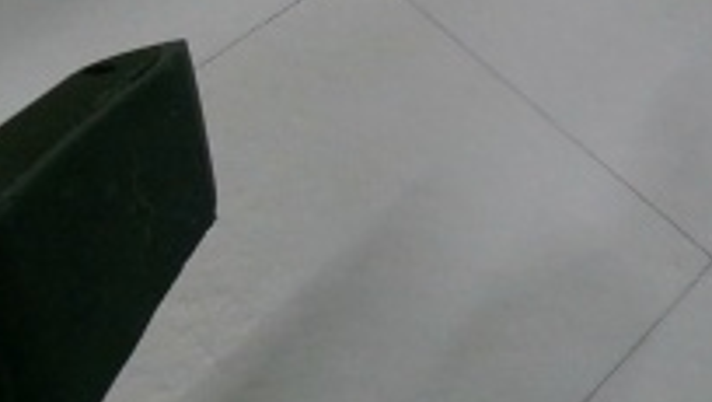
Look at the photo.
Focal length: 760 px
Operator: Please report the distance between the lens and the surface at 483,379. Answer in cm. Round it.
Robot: Maybe 12 cm.
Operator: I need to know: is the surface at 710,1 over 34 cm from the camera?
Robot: nope
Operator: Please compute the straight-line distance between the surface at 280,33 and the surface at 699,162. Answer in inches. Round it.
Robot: My estimate is 3 in.
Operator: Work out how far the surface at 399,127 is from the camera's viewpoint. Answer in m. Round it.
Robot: 0.14 m from the camera.
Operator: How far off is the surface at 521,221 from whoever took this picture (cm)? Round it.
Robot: About 13 cm from the camera.
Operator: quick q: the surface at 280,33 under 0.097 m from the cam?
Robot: nope
